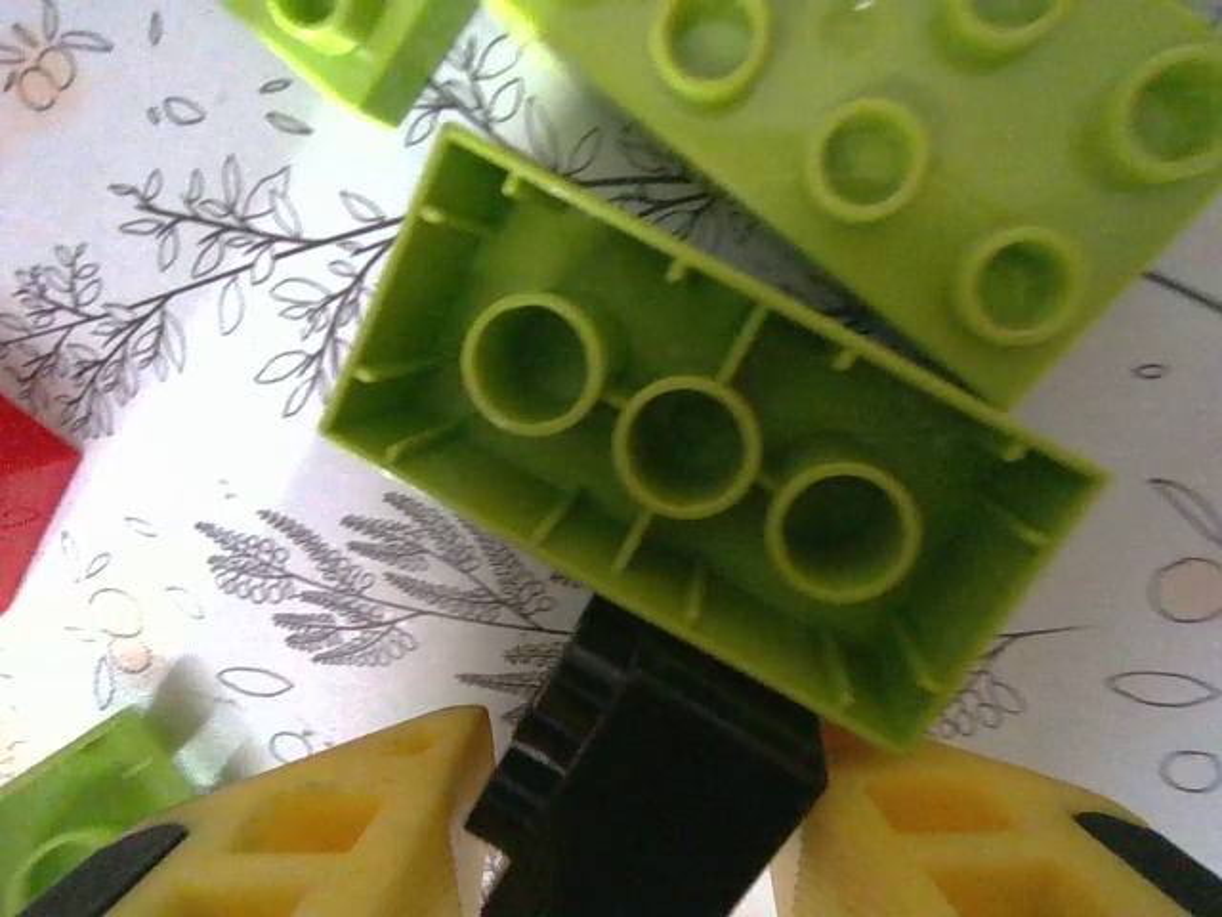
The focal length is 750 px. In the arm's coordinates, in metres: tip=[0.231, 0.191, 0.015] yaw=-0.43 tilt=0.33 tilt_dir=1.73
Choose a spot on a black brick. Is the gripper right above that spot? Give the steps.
Black brick: at (659, 822)
Going straight down, the gripper lands at: (626, 742)
Error right in the image ≈ 0.007 m
Error up in the image ≈ 0.006 m, ignoring height (the point only appears below the landing spot because of the viewpoint)
Image right, in the arm's axes = (cos(yaw), sin(yaw)) = (cos(-0.43), sin(-0.43)) = (0.909, -0.417)
Image up, in the arm's axes = (-sin(yaw), cos(yaw)) = (0.417, 0.909)
Move = error right * image right + error up * image up = 0.007 * (0.909, -0.417) + 0.006 * (0.417, 0.909) = (0.009, 0.003) m
New position = tip + move = (0.231, 0.191) + (0.009, 0.003) = (0.240, 0.194) m
Distance to move = sqrt(0.009^2 + 0.003^2) = 0.009 m
Lined up (within 0.02 m)? 0.009 < 0.02, so yes
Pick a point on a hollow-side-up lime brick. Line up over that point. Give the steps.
Hollow-side-up lime brick: at (707, 459)
Going straight down, the gripper lands at: (626, 742)
Error right in the image ≈ 0.010 m
Error up in the image ≈ 0.038 m
Image right, in the arm's axes = (cos(yaw), sin(yaw)) = (cos(-0.43), sin(-0.43)) = (0.909, -0.417)
Image up, in the arm's axes = (-sin(yaw), cos(yaw)) = (0.417, 0.909)
Move = error right * image right + error up * image up = 0.010 * (0.909, -0.417) + 0.038 * (0.417, 0.909) = (0.025, 0.030) m
New position = tip + move = (0.231, 0.191) + (0.025, 0.030) = (0.256, 0.221) m
Distance to move = sqrt(0.025^2 + 0.030^2) = 0.039 m
Lined up before the move (within 0.02 m)? 0.039 >= 0.02, so no
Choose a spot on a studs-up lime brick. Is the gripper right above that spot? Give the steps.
Studs-up lime brick: at (917, 153)
Going straight down, the gripper lands at: (626, 742)
Error right in the image ≈ 0.028 m
Error up in the image ≈ 0.064 m
Image right, in the arm's axes = (cos(yaw), sin(yaw)) = (cos(-0.43), sin(-0.43)) = (0.909, -0.417)
Image up, in the arm's axes = (-sin(yaw), cos(yaw)) = (0.417, 0.909)
Move = error right * image right + error up * image up = 0.028 * (0.909, -0.417) + 0.064 * (0.417, 0.909) = (0.052, 0.047) m
New position = tip + move = (0.231, 0.191) + (0.052, 0.047) = (0.283, 0.238) m
Distance to move = sqrt(0.052^2 + 0.047^2) = 0.070 m
Lined up (within 0.02 m)? 0.070 >= 0.02, so no
